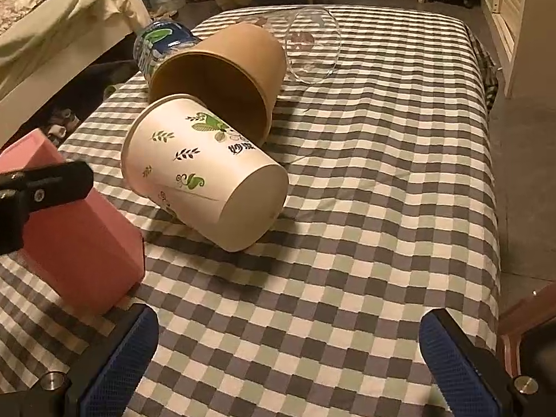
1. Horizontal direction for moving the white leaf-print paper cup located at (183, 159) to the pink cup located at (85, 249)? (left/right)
left
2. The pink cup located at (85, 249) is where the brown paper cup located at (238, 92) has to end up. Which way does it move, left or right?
left
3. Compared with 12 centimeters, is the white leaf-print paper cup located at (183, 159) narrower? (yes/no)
yes
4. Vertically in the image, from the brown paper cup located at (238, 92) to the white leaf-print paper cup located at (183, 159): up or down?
down
